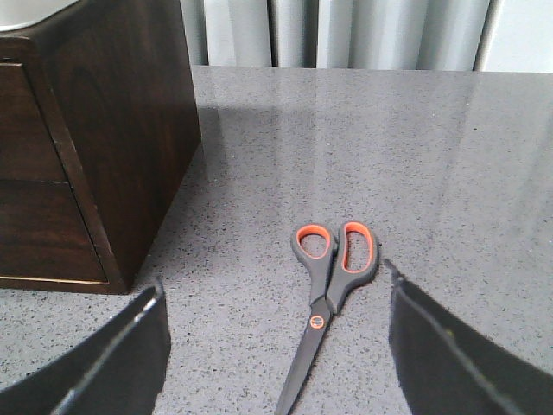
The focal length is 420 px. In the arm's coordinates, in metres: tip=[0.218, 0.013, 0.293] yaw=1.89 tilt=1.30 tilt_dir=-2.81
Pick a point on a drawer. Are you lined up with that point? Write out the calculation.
Drawer: at (28, 153)
Spot straight below the gripper: below the picture
Gap right in the picture ≈ -0.156 m
Gap up in the picture ≈ 0.157 m
Picture right, in the arm's axes = (cos(yaw), sin(yaw)) = (cos(1.89), sin(1.89)) = (-0.314, 0.949)
Picture up, in the arm's axes = (-sin(yaw), cos(yaw)) = (-0.949, -0.314)
Move = gap right · picture right + gap up · picture up = -0.156 · (-0.314, 0.949) + 0.157 · (-0.949, -0.314) = (-0.100, -0.197) m
Target = tip + move = (0.218, 0.013) + (-0.100, -0.197) = (0.118, -0.184) m
Distance to move = √((-0.100)² + (-0.197)²) = 0.221 m
Lined up (within 0.02 m)? 0.221 ≥ 0.02, so no
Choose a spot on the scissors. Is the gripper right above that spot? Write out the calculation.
Scissors: at (333, 284)
Spot straight below the gripper: below the picture
Gap right in the picture ≈ 0.036 m
Gap up in the picture ≈ 0.156 m
Picture right, in the arm's axes = (cos(yaw), sin(yaw)) = (cos(1.89), sin(1.89)) = (-0.314, 0.949)
Picture up, in the arm's axes = (-sin(yaw), cos(yaw)) = (-0.949, -0.314)
Move = gap right · picture right + gap up · picture up = 0.036 · (-0.314, 0.949) + 0.156 · (-0.949, -0.314) = (-0.159, -0.015) m
Target = tip + move = (0.218, 0.013) + (-0.159, -0.015) = (0.059, -0.002) m
Distance to move = √((-0.159)² + (-0.015)²) = 0.160 m
Lined up (within 0.02 m)? 0.160 ≥ 0.02, so no
